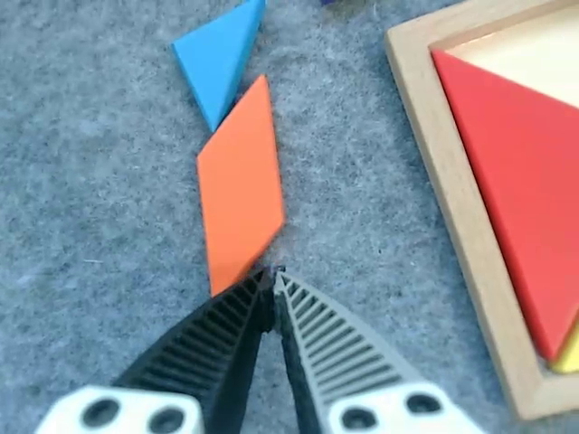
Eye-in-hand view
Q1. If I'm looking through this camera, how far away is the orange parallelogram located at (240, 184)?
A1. ~12.6 cm

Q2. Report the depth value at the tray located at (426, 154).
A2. ~12.3 cm

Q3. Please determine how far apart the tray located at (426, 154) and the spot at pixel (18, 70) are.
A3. ~14.4 cm

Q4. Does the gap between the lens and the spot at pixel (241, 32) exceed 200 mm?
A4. no

